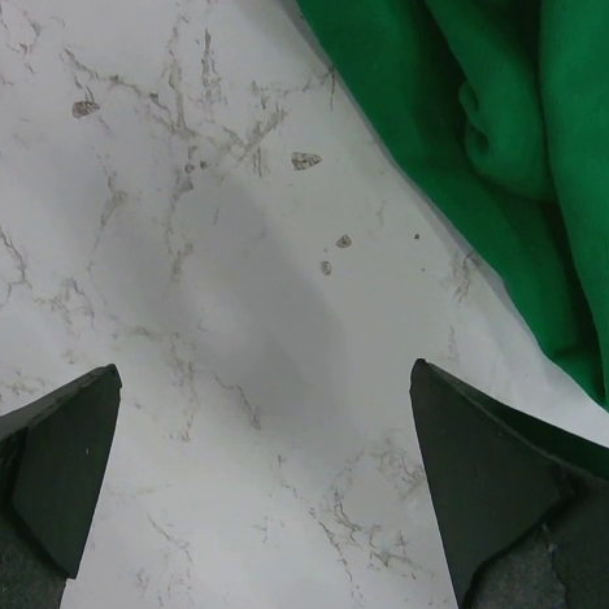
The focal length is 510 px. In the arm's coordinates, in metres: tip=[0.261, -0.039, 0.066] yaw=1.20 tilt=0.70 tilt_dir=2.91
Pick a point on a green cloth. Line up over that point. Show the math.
Green cloth: pixel (527, 111)
Going straight down, the gripper lands at: (281, 333)
Offset right in the image: about 0.073 m
Offset up in the image: about 0.075 m
Image right, in the arm's axes = (cos(yaw), sin(yaw)) = (cos(1.20), sin(1.20)) = (0.362, 0.932)
Image up, in the arm's axes = (-sin(yaw), cos(yaw)) = (-0.932, 0.362)
Move = offset right * image right + offset up * image up = 0.073 * (0.362, 0.932) + 0.075 * (-0.932, 0.362) = (-0.043, 0.095) m
Goal = tip + move = (0.261, -0.039) + (-0.043, 0.095) = (0.218, 0.056) m
Distance to move = sqrt((-0.043)^2 + 0.095^2) = 0.104 m
Lined up before the move (within 0.02 m)? 0.104 >= 0.02, so no
